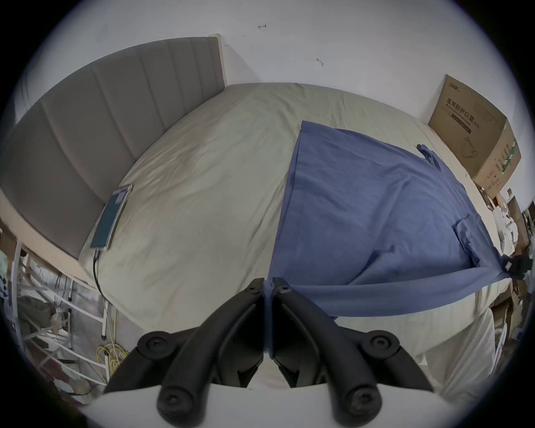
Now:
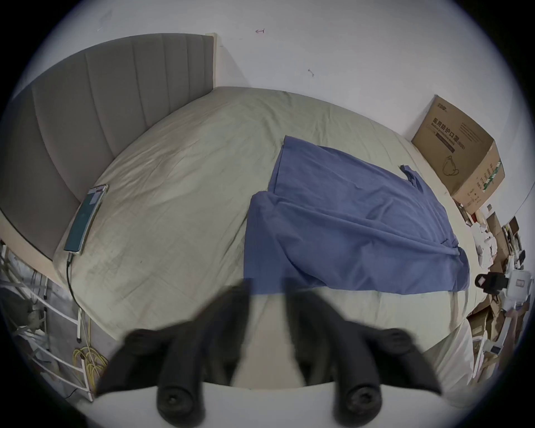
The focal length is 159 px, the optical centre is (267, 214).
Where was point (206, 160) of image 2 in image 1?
[227, 153]
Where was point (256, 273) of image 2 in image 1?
[283, 255]
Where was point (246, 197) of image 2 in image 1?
[269, 184]
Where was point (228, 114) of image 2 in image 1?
[243, 109]
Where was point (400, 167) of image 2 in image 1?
[417, 146]
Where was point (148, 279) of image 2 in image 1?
[177, 266]
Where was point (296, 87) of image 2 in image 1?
[307, 78]
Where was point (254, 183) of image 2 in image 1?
[276, 171]
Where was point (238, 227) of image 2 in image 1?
[263, 213]
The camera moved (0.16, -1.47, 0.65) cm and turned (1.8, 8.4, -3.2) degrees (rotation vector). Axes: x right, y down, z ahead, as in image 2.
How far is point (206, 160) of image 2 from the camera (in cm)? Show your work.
Match in image 1: (227, 153)
Lens distortion: too large to triangulate
Depth by eye ≈ 29.9 cm
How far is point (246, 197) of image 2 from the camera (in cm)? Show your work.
Match in image 1: (269, 184)
Lens distortion: small
Corrected for the turn = (269, 184) rotated by (-1.8, -8.4, 3.2) degrees = (247, 188)
Parallax in y = 188 - 197 = -9 px, too small to triangulate
Depth by eye ≈ 25.4 cm
